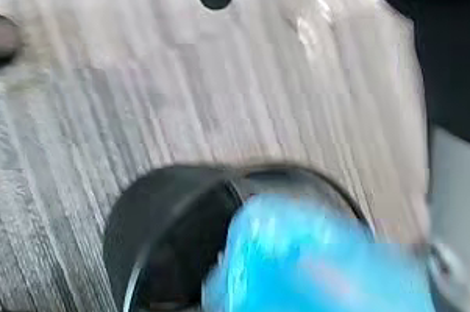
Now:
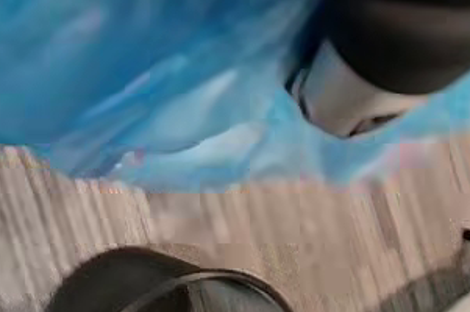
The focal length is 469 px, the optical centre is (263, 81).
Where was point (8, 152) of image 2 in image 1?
[64, 65]
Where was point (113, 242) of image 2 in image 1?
[168, 159]
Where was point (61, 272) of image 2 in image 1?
[120, 184]
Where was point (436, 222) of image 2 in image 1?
out of view
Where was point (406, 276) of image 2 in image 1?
hidden
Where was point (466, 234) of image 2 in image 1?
out of view
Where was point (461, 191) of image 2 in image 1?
out of view
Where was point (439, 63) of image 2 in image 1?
on the gripper
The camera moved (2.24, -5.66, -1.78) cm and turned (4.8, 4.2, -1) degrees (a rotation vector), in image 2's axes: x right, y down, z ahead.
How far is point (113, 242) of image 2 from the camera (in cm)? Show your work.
In image 1: (168, 159)
Lens distortion: small
Without the rotation = (168, 159) rotated by (-4.8, -4.2, 1) degrees = (128, 200)
Shift in y = 200 - 242 = -42 px
Pixels from centre = 200 - 81 = 119 px
Depth = (focal length × move down - pixels from centre × move ahead) / shift = (469 × (-5.66) - 119 × (-1.78)) / (-42) = (-2654.54 - (-211.82)) / (-42) = -2442.72 / (-42) = 58.2 cm
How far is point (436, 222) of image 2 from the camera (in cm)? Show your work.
In image 1: out of view, so can't triangulate
Depth ≈ 88.3 cm
